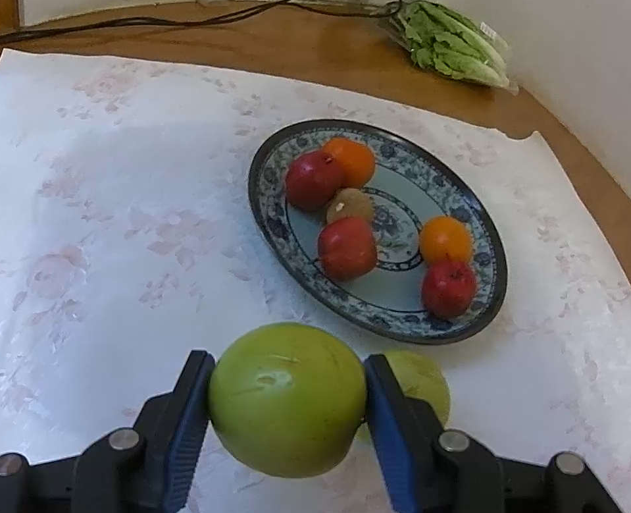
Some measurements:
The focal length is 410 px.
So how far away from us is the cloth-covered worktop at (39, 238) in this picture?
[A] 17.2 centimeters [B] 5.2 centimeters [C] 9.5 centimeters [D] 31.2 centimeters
A

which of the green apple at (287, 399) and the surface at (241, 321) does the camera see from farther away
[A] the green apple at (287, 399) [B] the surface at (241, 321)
B

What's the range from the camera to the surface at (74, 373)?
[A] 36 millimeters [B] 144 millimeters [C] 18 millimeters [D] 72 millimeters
B

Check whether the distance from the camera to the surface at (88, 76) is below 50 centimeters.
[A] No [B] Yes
B

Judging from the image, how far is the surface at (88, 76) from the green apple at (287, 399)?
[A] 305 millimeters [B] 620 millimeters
A

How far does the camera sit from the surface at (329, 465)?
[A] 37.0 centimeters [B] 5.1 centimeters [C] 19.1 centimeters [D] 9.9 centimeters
D

